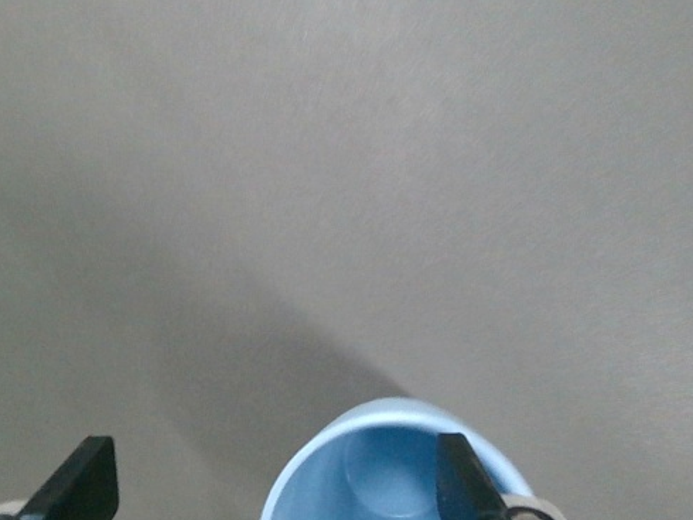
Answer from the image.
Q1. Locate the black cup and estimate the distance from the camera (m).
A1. No black cup in view, so I can't say.

Q2. Where in the image do you see the cup, and how far from the camera (in m)?
A2. (365, 513), 0.239 m

